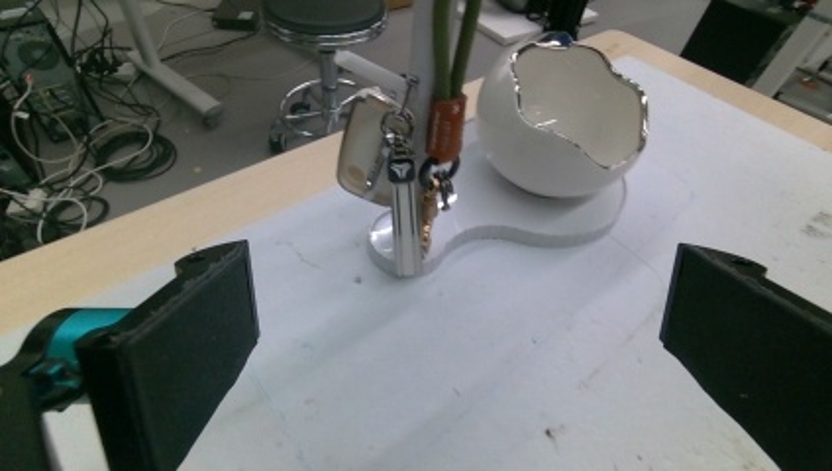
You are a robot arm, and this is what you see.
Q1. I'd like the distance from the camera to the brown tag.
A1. The depth is 8.7 in.

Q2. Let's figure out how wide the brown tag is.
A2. Close to 0.7 in.

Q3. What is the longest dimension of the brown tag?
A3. Somewhere around 1.3 in.

